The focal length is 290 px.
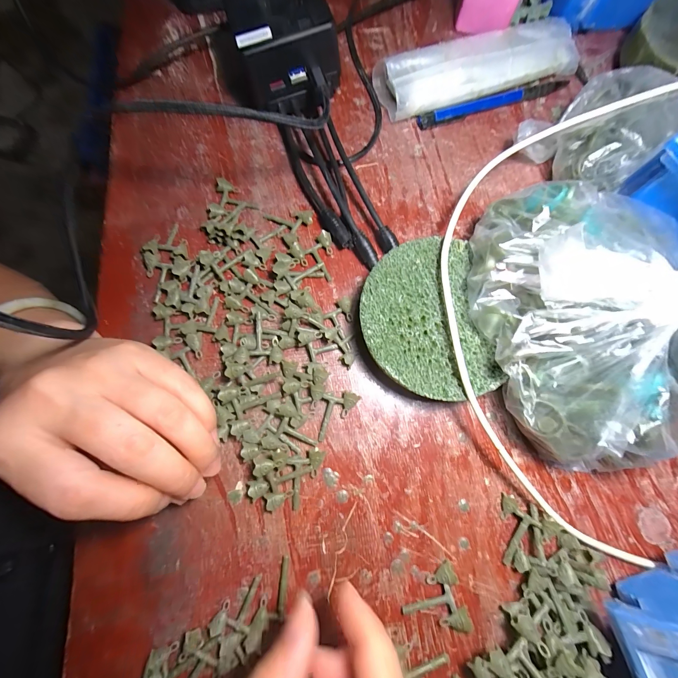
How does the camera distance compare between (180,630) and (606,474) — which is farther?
(606,474)

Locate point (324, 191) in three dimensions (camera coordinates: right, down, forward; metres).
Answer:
(-0.012, -0.122, 0.243)

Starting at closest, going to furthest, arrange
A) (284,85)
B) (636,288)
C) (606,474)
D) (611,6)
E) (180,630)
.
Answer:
(636,288)
(180,630)
(606,474)
(284,85)
(611,6)

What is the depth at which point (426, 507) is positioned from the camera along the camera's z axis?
188 mm

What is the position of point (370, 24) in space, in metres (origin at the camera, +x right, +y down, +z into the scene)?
(0.030, -0.303, 0.284)

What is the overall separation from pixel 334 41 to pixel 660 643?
1.289 feet

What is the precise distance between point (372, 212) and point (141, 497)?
8.81 inches

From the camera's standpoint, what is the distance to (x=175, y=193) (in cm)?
24.1

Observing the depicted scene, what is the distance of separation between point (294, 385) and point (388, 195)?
0.560ft

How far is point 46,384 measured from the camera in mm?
128

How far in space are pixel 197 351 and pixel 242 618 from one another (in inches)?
6.40

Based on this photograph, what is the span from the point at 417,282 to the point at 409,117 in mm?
164

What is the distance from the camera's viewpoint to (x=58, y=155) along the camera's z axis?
136.1 centimetres

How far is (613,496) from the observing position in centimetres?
19.1

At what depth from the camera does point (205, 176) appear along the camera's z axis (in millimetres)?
245

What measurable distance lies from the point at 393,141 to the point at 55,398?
0.949 ft

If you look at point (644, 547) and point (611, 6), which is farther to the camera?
point (611, 6)

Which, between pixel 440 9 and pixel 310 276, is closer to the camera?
pixel 310 276

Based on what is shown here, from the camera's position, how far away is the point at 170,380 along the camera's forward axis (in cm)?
15.7

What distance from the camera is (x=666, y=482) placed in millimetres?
192

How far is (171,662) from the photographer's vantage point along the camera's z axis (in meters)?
0.17

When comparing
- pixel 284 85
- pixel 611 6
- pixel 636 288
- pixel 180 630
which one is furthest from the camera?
pixel 611 6

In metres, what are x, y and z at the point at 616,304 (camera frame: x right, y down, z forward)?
(0.138, -0.017, 0.146)
